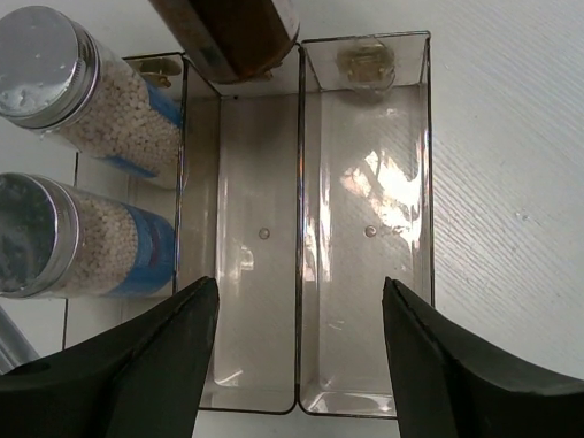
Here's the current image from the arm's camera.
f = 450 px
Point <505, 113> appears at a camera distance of 31.4 cm.
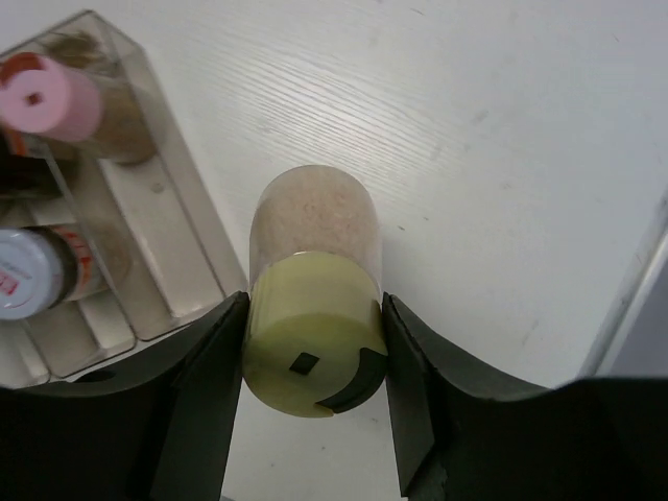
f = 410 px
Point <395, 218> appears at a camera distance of 34.6 cm.
